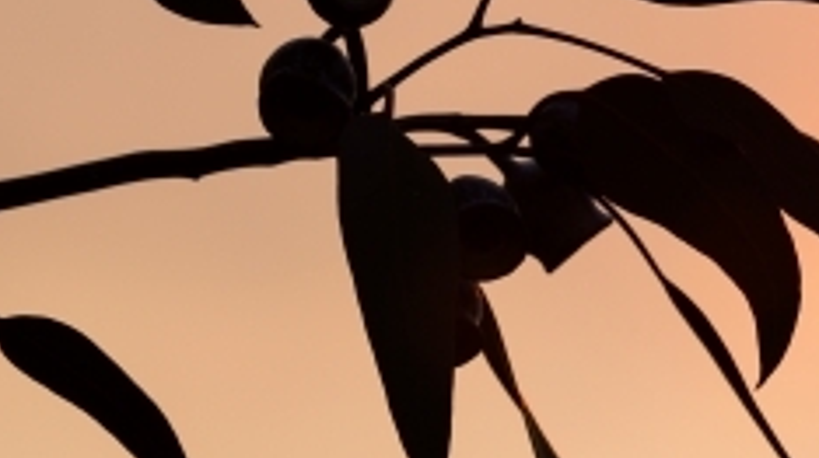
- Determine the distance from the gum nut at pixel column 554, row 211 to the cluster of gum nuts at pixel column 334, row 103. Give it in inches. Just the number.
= 3.1
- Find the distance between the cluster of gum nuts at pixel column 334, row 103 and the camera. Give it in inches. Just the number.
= 25.2
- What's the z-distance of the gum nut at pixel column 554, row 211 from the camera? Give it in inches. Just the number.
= 27.6
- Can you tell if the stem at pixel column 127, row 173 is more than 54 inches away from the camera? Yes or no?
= no
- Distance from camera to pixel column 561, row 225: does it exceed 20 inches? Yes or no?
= yes
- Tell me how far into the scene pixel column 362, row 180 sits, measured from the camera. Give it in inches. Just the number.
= 24.1
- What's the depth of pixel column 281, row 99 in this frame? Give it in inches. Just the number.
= 25.2
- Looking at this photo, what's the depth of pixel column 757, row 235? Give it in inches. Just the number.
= 28.2
